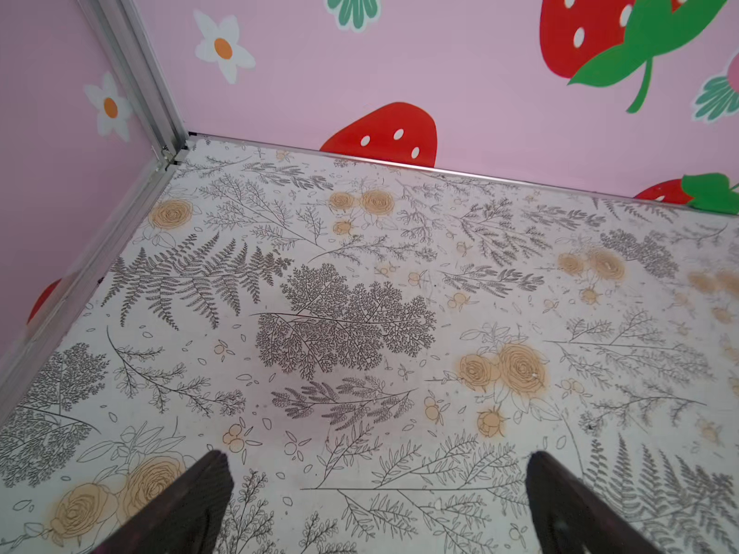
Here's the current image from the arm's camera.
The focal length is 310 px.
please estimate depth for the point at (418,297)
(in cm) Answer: About 28.3 cm from the camera.
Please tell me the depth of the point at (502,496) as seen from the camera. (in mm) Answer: 199 mm from the camera.
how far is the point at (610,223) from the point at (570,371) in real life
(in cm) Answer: Somewhere around 20.5 cm.
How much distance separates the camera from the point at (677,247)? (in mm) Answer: Its depth is about 339 mm.
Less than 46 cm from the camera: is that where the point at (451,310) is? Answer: Yep.
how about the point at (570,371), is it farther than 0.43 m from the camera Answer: Nope.
